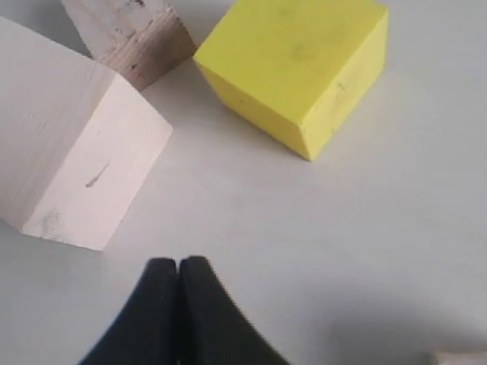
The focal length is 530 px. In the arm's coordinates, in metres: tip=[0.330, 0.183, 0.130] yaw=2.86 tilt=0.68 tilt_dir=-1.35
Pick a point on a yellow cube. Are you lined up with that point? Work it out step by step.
Yellow cube: at (294, 55)
Where the gripper would land, going straight down: (280, 284)
Offset right in the image ≈ 0.017 m
Offset up in the image ≈ 0.096 m
Image right, in the arm's axes = (cos(yaw), sin(yaw)) = (cos(2.86), sin(2.86)) = (-0.961, 0.278)
Image up, in the arm's axes = (-sin(yaw), cos(yaw)) = (-0.278, -0.961)
Move = offset right × image right + offset up × image up = 0.017 × (-0.961, 0.278) + 0.096 × (-0.278, -0.961) = (-0.043, -0.088) m
Target = tip + move = (0.330, 0.183) + (-0.043, -0.088) = (0.287, 0.095) m
Distance to move = √((-0.043)² + (-0.088)²) = 0.098 m
Lined up (within 0.02 m)? 0.098 ≥ 0.02, so no
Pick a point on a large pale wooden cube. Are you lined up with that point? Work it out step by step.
Large pale wooden cube: at (40, 132)
Where the gripper would land, going straight down: (280, 284)
Offset right in the image ≈ -0.093 m
Offset up in the image ≈ 0.066 m
Image right, in the arm's axes = (cos(yaw), sin(yaw)) = (cos(2.86), sin(2.86)) = (-0.961, 0.278)
Image up, in the arm's axes = (-sin(yaw), cos(yaw)) = (-0.278, -0.961)
Move = offset right × image right + offset up × image up = -0.093 × (-0.961, 0.278) + 0.066 × (-0.278, -0.961) = (0.071, -0.089) m
Target = tip + move = (0.330, 0.183) + (0.071, -0.089) = (0.401, 0.094) m
Distance to move = √(0.071² + (-0.089)²) = 0.114 m
Lined up (within 0.02 m)? 0.114 ≥ 0.02, so no
